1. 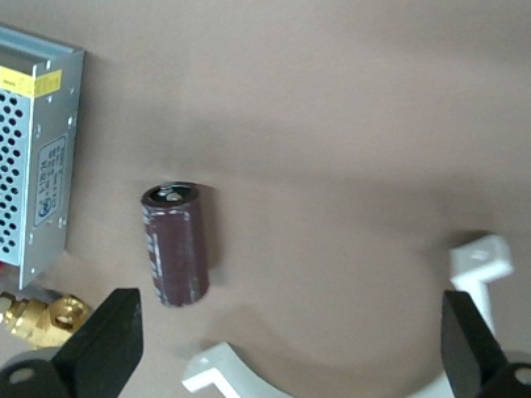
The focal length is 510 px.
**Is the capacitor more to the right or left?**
left

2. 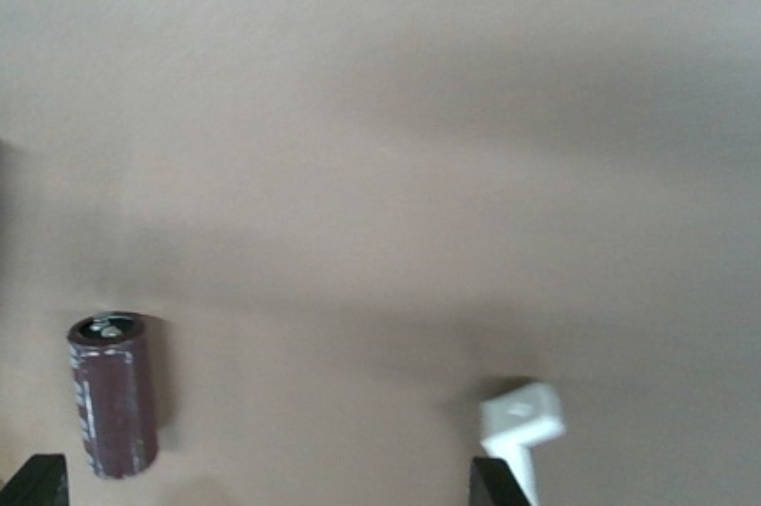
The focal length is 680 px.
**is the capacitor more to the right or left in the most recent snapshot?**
left

